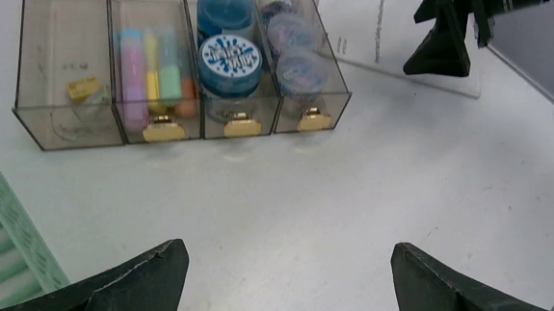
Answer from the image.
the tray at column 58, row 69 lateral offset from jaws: Left 0.27 meters
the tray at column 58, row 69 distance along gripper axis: 0.30 meters
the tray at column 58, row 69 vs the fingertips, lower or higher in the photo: Higher
